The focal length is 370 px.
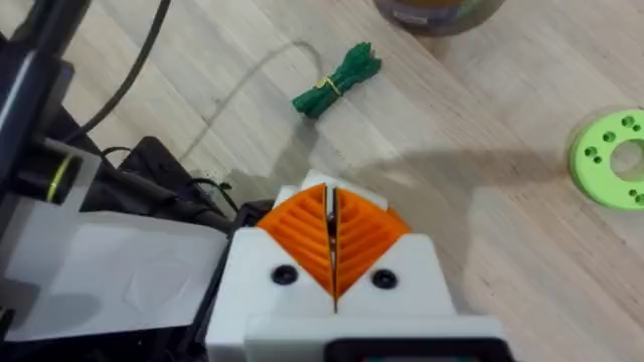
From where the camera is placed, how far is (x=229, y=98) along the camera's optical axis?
1.387ft

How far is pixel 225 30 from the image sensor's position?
1.379ft

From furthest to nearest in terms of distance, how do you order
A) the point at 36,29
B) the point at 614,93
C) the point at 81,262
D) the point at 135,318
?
the point at 614,93 → the point at 135,318 → the point at 81,262 → the point at 36,29

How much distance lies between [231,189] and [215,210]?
0.030 meters

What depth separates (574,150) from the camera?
0.336m

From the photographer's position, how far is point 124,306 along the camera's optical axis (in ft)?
0.583

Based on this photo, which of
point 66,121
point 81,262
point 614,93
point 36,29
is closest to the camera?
point 36,29

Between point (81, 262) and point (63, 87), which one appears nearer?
point (63, 87)

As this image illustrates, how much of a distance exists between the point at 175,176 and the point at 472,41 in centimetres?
35.5

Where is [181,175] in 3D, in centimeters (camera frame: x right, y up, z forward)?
(-17.0, 0.0, 43.3)

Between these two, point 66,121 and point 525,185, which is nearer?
point 525,185

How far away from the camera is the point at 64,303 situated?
0.157 metres

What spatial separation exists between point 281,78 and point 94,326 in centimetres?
30.2

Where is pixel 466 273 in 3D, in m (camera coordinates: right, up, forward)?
(0.141, -0.099, 0.372)

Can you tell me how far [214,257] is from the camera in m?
0.215

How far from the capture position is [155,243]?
184mm

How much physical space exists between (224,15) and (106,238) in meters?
0.333

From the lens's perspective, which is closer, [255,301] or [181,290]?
[255,301]

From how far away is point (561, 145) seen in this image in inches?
13.71

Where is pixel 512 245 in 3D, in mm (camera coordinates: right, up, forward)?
(183, -69, 361)

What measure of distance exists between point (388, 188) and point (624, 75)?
0.777 feet

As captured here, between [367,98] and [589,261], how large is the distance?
0.265 meters

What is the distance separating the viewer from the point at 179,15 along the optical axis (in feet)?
1.420
